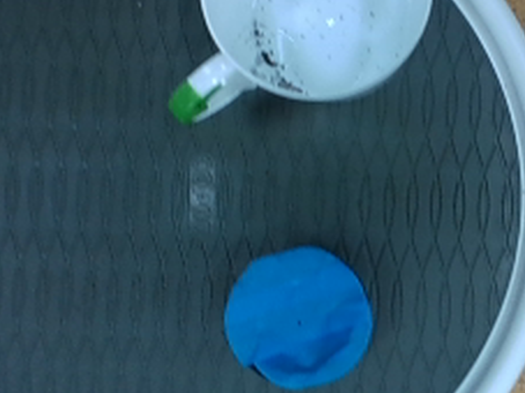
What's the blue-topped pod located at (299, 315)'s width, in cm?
5.2 cm
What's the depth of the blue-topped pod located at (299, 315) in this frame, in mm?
263 mm
